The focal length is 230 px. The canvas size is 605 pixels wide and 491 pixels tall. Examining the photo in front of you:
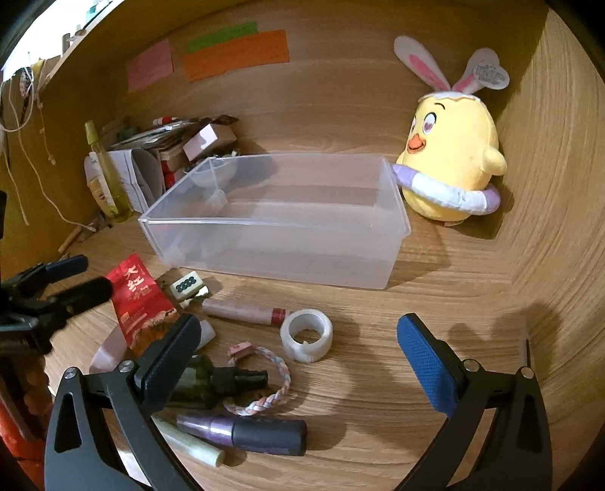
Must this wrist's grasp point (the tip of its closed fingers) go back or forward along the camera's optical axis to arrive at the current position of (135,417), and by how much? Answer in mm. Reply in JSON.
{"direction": "back", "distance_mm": 89}

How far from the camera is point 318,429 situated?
0.126 meters

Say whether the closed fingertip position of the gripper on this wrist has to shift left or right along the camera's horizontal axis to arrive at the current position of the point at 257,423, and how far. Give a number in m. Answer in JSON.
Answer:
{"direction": "left", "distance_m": 0.026}

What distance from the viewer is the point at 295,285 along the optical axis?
0.226 m

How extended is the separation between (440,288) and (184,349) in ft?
0.744

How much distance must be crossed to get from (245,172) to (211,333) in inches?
9.14

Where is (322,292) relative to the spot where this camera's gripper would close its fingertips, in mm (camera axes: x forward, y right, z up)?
(88, 21, -3)

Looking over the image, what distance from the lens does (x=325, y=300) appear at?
21.0cm

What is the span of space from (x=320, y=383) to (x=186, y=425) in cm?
10.4

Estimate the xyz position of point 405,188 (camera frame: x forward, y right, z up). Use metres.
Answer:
(0.243, 0.124, 0.072)

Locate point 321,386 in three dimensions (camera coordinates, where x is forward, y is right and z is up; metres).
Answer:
(0.151, 0.017, -0.100)

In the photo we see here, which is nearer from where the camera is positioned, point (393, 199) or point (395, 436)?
point (395, 436)

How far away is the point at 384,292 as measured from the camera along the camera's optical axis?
0.688ft

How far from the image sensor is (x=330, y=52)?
26.4 centimetres

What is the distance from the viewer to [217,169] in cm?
32.6

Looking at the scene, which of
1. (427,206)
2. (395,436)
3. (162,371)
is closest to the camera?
(162,371)

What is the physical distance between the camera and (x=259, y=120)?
37.1cm

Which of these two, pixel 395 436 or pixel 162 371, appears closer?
pixel 162 371

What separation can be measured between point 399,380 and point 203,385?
0.460 feet

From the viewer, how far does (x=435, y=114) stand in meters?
0.202

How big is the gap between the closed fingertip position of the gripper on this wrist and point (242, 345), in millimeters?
71

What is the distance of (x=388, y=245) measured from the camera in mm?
173

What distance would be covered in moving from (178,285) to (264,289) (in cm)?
9.0

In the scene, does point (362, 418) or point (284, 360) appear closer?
point (362, 418)

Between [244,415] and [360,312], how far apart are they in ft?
0.423

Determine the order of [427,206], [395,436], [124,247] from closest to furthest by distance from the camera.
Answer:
[395,436], [427,206], [124,247]

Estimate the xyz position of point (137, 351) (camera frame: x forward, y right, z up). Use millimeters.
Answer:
(139, -127, -79)
